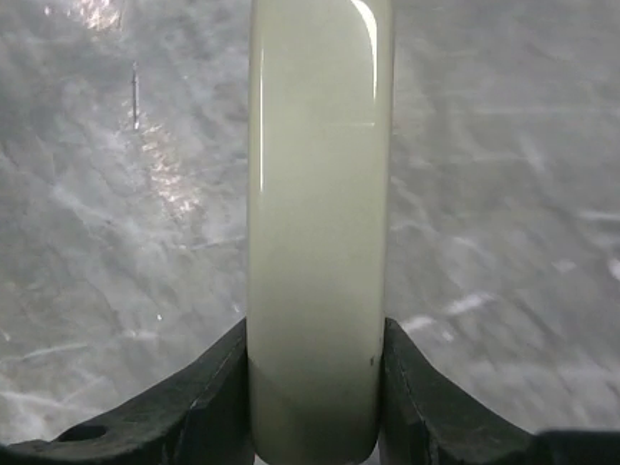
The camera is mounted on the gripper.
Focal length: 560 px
Tell me the distance from the viewpoint to the surface at [264, 75].
(A) 159 mm
(B) 108 mm
(B) 108 mm
Between the surface at [85, 441] and the surface at [27, 427], what's closest to the camera?
(A) the surface at [85, 441]
(B) the surface at [27, 427]
(A) the surface at [85, 441]
Estimate the camera's range to the surface at [50, 361].
(A) 767 mm
(B) 193 mm
(C) 385 mm
(B) 193 mm
distance from camera to the surface at [513, 324]?
(A) 56 mm
(B) 101 mm
(C) 185 mm
(D) 338 mm
(C) 185 mm
Based on this photo, what's the distance between the surface at [50, 361] and the surface at [513, 324]?
(A) 111 mm
(B) 157 mm
(B) 157 mm
what depth is the surface at [572, 96] at
(A) 83 mm
(B) 180 mm
(B) 180 mm
Guess how far the surface at [129, 60] is from the lens.
(A) 114 mm
(B) 186 mm
(B) 186 mm
